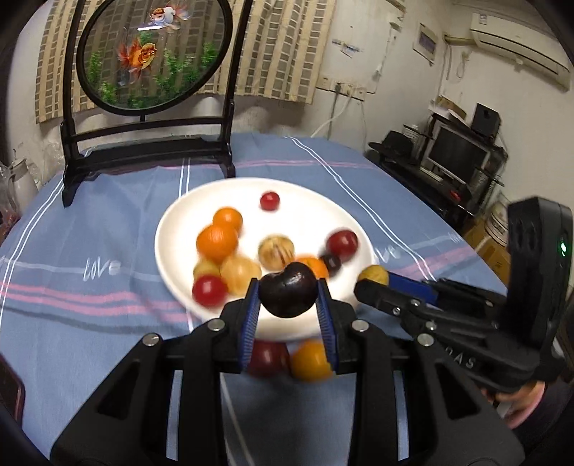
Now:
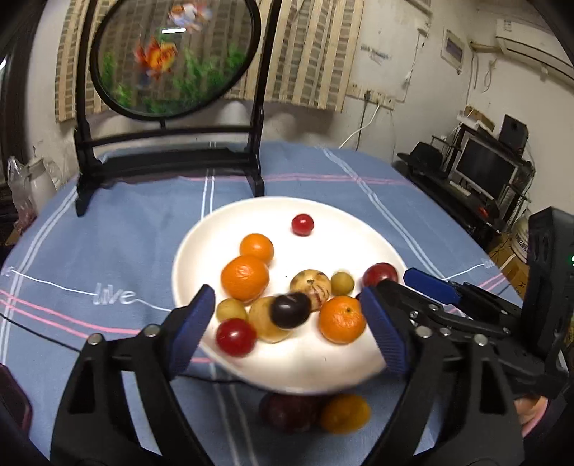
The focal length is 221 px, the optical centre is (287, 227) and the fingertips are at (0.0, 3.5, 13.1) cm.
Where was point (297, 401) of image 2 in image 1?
[268, 347]
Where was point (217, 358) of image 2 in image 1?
[192, 308]
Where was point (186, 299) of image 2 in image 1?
[168, 264]
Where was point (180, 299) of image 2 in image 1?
[163, 264]
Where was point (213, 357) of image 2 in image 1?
[189, 307]
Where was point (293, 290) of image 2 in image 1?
[260, 254]
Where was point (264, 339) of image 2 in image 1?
[235, 291]
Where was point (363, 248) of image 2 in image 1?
[326, 219]
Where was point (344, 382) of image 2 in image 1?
[309, 327]
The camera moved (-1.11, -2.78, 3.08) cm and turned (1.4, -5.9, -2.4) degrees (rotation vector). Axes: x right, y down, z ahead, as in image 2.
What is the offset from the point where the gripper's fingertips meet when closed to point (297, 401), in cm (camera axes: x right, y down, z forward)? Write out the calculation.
In image 1: (268, 347)
Lens distortion: too large to triangulate
Depth ≈ 11.6 cm
Right of the camera ≈ 0.7 cm
Down from the camera ≈ 11.8 cm
From the fingertips = (right, down, depth) - fingertips = (0.7, 11.8, 11.6) - (0.0, 3.5, 13.1) = (0.7, 8.3, -1.5) cm
Between the fingers? no
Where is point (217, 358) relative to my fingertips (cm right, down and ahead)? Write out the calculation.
In image 1: (192, 308)
Lens distortion: too large to triangulate
Depth ≈ 12.8 cm
Right of the camera ≈ -4.8 cm
Down from the camera ≈ 9.1 cm
From the fingertips = (right, down, depth) - fingertips = (-4.8, 9.1, 12.8) - (0.0, 3.5, 13.1) = (-4.8, 5.6, -0.3) cm
Between the fingers? no
